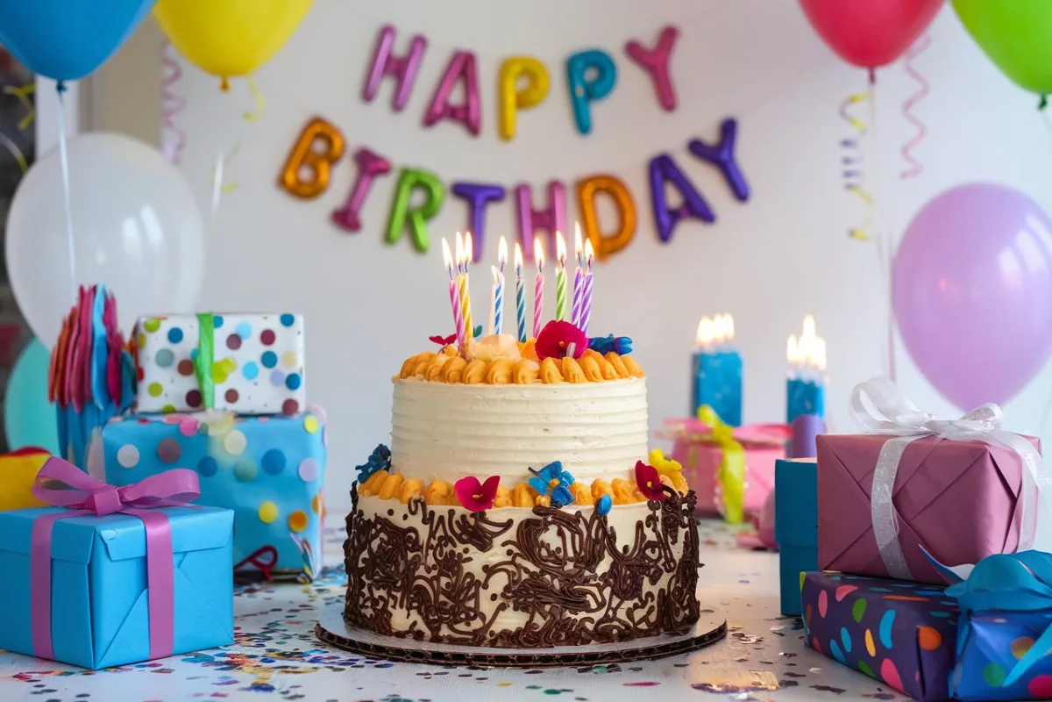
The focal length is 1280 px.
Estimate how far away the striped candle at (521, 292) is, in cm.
278.9
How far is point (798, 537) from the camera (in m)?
2.791
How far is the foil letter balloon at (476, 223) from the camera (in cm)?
463.3
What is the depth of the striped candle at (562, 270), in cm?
265.6
